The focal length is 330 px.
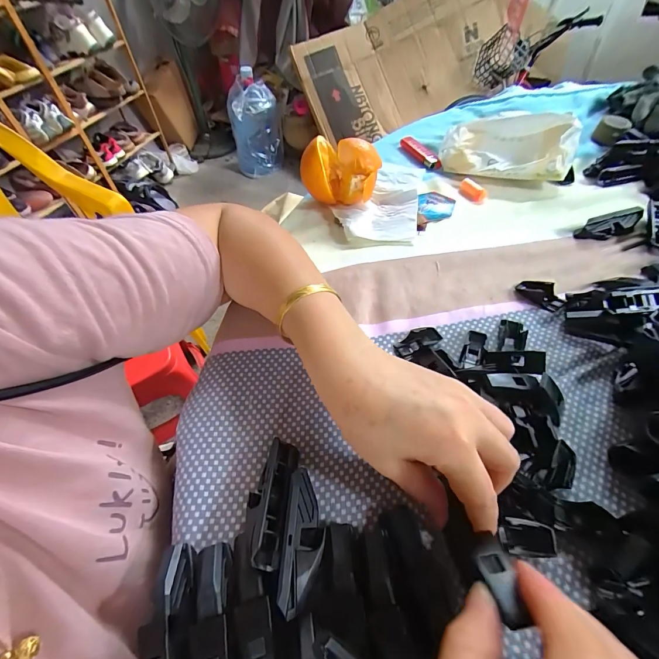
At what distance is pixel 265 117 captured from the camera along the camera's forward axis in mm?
1909

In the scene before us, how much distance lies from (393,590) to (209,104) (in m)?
2.729

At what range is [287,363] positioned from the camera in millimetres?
272

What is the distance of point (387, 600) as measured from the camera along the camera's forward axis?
0.550 feet

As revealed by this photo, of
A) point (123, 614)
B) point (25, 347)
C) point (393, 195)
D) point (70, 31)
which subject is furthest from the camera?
point (70, 31)

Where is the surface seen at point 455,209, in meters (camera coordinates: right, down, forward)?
(0.146, -0.140, 0.381)

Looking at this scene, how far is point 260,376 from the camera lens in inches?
10.44

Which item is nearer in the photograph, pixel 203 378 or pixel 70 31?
pixel 203 378

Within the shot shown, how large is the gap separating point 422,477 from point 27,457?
20.6 centimetres

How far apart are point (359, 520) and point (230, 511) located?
0.274 ft

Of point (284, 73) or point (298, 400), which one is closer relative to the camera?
point (298, 400)

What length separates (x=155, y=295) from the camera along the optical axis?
229 mm

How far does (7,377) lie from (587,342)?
1.288 feet

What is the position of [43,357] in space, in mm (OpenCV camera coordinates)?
(-151, 15, 173)

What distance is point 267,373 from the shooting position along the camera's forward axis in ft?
0.876

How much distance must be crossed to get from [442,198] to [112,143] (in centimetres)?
200.8

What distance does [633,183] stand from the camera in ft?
1.305

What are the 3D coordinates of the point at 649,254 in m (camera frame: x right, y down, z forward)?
(0.325, -0.077, 0.334)

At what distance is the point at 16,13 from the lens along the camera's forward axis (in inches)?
48.82

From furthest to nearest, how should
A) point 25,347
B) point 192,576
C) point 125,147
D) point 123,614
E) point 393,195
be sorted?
point 125,147, point 393,195, point 123,614, point 192,576, point 25,347

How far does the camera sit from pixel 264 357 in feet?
0.903

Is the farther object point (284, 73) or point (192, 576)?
point (284, 73)
